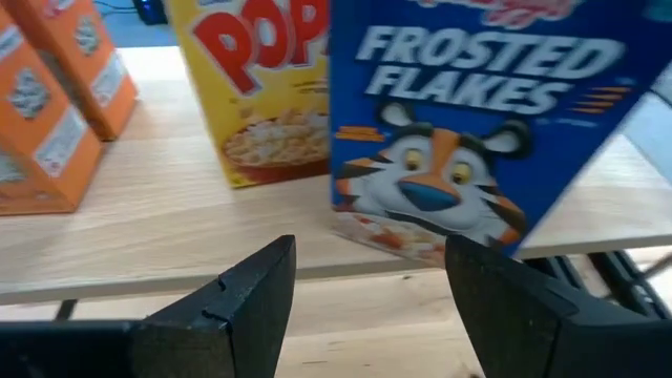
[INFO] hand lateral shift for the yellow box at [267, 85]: left by 4 cm
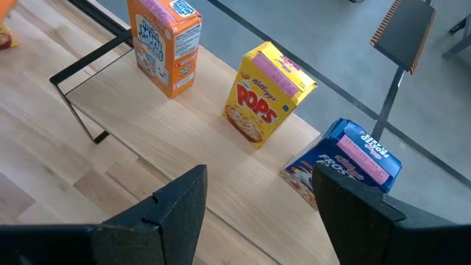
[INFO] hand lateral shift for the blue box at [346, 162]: right by 9 cm
